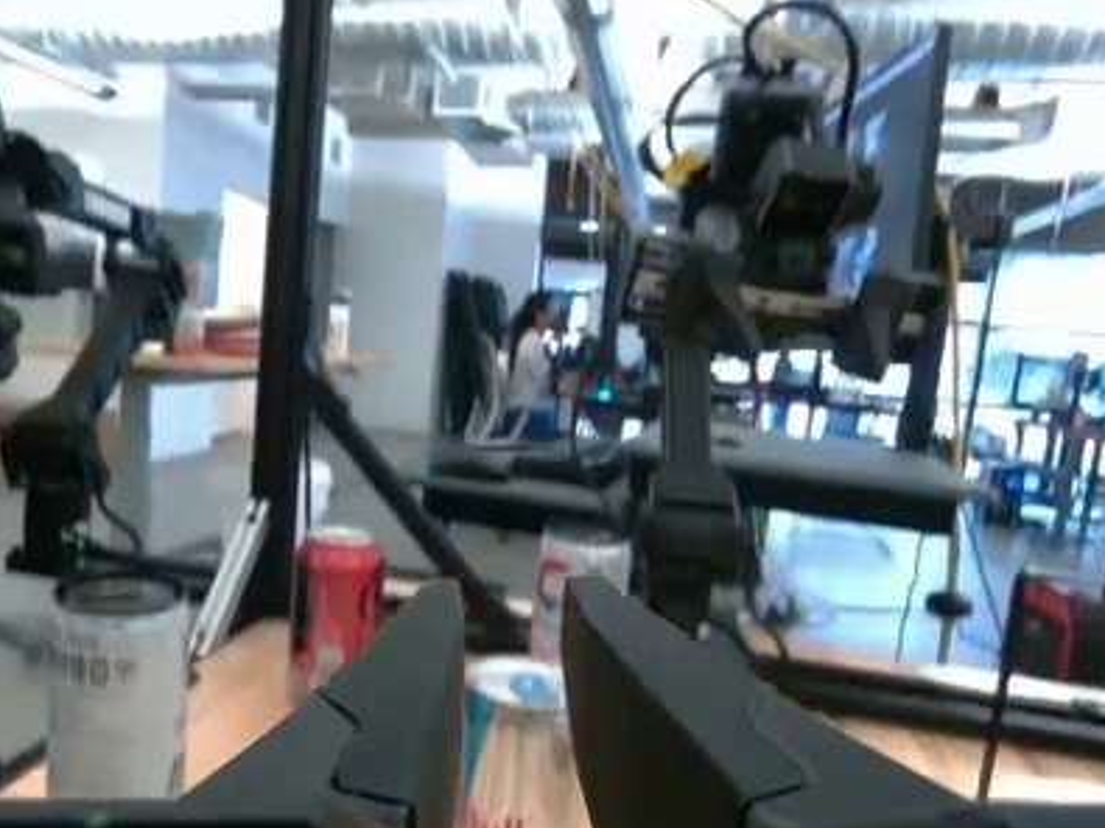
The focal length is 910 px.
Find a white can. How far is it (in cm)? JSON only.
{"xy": [121, 619], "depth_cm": 34.9}
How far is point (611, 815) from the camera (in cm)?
9.4
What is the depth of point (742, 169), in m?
0.564
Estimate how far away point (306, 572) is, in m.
0.615
